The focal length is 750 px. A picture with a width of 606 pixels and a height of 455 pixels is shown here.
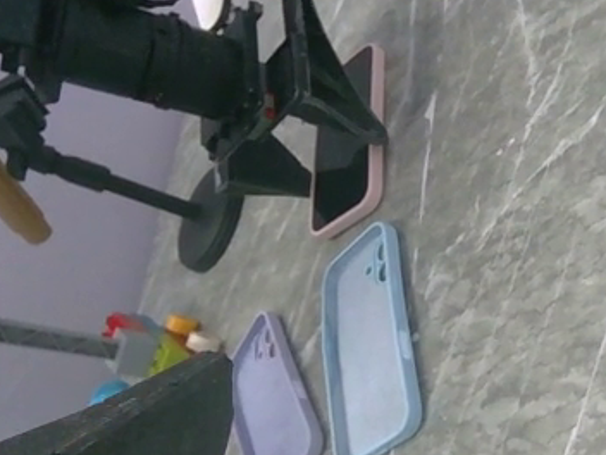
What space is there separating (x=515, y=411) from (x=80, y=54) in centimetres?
32.9

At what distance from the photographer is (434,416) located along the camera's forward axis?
0.408m

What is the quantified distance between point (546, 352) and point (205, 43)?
300mm

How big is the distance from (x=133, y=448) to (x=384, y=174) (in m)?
0.437

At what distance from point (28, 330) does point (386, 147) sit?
307 mm

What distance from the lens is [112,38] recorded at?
0.491 meters

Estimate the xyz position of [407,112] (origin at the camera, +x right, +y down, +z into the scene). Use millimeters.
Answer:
(76, -82, 539)

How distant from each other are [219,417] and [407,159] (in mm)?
390

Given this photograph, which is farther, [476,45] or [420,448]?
[476,45]

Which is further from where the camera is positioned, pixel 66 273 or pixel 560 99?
pixel 66 273

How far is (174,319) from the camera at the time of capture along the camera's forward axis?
72.3 cm

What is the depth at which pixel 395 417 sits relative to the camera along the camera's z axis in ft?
1.430

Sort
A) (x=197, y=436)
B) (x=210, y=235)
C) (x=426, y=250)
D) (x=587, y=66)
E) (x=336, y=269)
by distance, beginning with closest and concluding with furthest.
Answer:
(x=197, y=436)
(x=587, y=66)
(x=426, y=250)
(x=336, y=269)
(x=210, y=235)

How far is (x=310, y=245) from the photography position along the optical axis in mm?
597

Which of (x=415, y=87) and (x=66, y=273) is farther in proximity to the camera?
(x=66, y=273)

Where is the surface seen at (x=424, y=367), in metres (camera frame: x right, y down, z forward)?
(0.071, 0.082, 0.430)

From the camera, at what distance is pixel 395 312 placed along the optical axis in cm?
45.8

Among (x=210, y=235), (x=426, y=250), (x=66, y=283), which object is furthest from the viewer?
(x=66, y=283)

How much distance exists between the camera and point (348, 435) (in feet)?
1.545

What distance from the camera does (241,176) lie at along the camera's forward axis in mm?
574

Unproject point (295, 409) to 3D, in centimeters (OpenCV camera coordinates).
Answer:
(-0.4, 12.7, 53.0)

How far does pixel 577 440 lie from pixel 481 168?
0.185 meters

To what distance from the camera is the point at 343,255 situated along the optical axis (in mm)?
534
